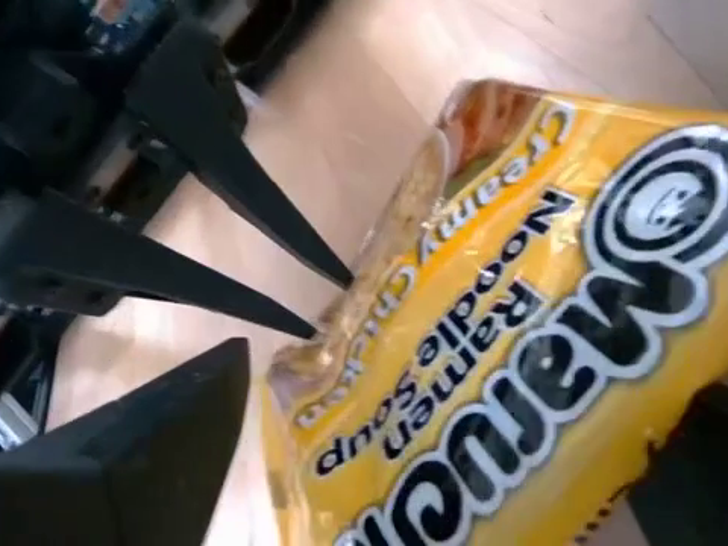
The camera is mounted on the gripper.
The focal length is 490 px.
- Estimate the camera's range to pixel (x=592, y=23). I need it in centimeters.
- I'd estimate 15.9 centimeters.
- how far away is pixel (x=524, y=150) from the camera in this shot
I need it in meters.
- Close to 0.099 meters.
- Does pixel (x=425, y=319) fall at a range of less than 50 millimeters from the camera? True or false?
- false
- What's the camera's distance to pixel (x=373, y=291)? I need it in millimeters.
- I'd estimate 122 millimeters.
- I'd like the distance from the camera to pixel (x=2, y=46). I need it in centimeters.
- I'd estimate 12.3 centimeters.
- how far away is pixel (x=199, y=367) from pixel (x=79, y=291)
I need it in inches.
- approx 3.2 inches
